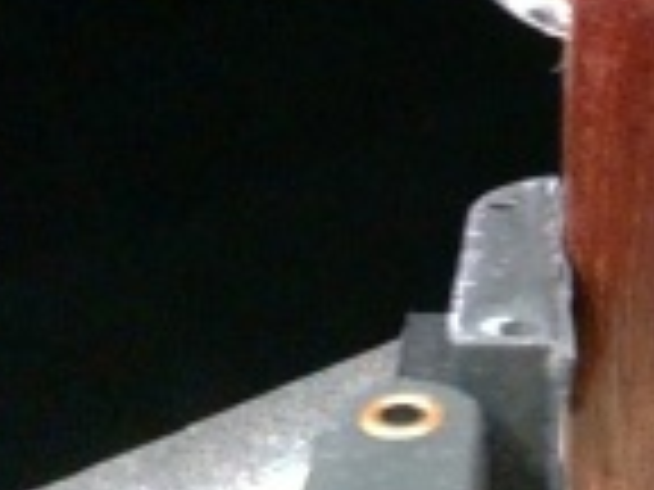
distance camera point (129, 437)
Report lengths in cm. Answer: 124.5 cm
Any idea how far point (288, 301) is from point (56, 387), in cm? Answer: 26.5 cm
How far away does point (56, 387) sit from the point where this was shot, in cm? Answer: 117.9 cm
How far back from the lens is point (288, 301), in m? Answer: 1.215 m
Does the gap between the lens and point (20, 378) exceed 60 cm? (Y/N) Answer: Y
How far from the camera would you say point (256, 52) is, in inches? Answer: 41.2 in
